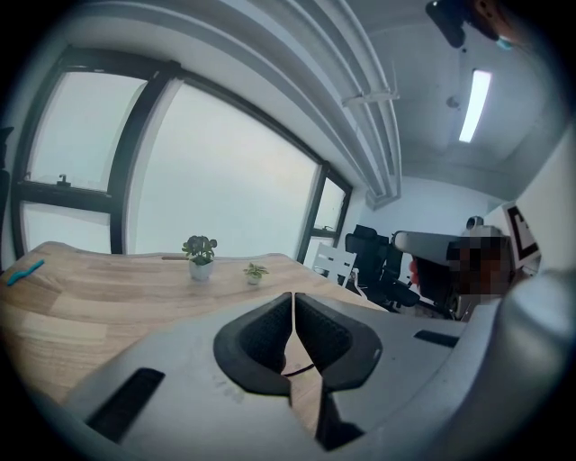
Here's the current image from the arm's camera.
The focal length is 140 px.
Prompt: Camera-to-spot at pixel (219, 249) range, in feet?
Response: ~3.3 ft.

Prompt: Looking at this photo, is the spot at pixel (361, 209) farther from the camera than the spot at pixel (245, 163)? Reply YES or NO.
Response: YES.

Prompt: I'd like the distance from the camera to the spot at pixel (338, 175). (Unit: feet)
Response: ~6.0 ft.

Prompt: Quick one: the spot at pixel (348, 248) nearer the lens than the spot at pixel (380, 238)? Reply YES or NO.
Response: YES.

